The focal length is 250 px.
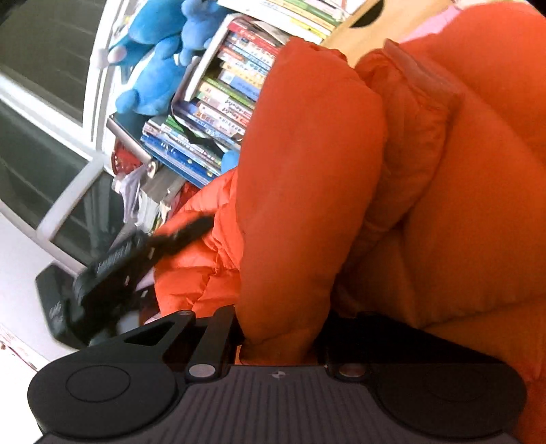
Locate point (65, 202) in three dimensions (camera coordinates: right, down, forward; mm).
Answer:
(-746, -111, 658)

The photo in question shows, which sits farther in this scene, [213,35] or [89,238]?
[89,238]

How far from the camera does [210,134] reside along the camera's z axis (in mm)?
488

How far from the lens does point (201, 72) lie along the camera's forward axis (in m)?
0.386

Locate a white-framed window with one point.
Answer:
(41, 153)

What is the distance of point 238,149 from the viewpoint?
0.501 m

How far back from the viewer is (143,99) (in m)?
0.422

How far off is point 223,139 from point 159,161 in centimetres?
17.5

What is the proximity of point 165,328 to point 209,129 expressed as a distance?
0.484m

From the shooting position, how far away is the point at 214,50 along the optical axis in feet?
1.157

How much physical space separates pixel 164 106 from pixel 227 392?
0.556 m

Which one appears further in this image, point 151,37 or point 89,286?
point 151,37

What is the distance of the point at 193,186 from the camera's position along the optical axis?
0.553 meters

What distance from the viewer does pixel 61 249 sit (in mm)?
603

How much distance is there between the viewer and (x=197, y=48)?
367mm

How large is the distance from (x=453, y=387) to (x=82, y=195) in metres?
1.027

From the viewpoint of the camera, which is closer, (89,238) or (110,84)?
(110,84)

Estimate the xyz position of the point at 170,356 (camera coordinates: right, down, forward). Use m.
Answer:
(-0.031, 0.035, 0.064)
